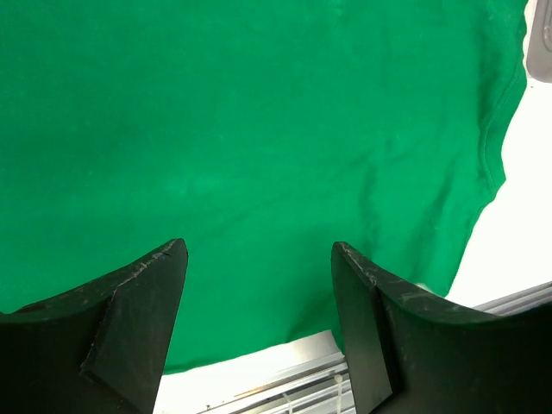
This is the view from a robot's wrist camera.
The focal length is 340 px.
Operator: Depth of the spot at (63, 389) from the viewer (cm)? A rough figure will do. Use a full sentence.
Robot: The depth of the spot at (63, 389) is 7 cm.
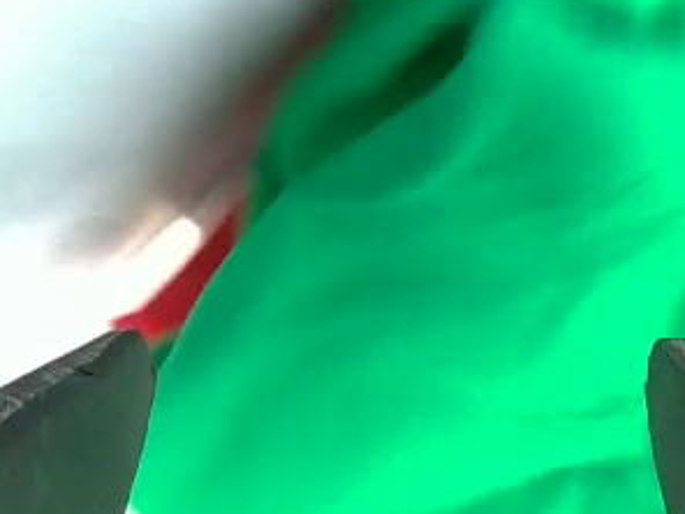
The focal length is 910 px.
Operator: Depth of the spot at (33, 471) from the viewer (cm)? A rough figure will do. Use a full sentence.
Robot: The depth of the spot at (33, 471) is 11 cm.
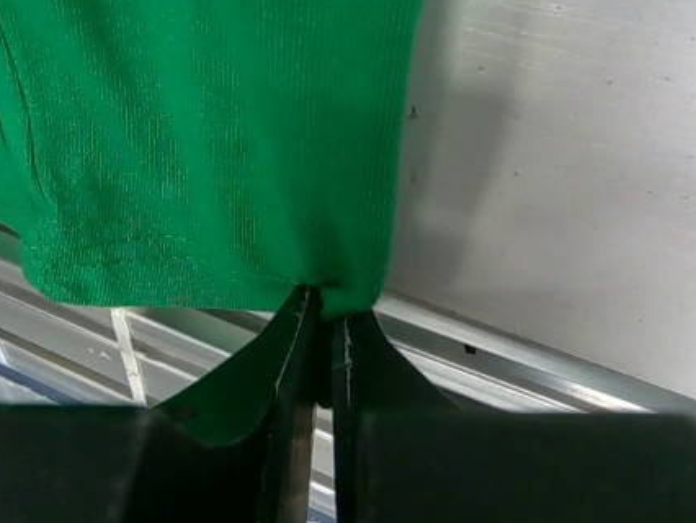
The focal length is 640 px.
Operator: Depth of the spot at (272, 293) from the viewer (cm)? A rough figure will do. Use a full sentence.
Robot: The depth of the spot at (272, 293) is 14 cm.
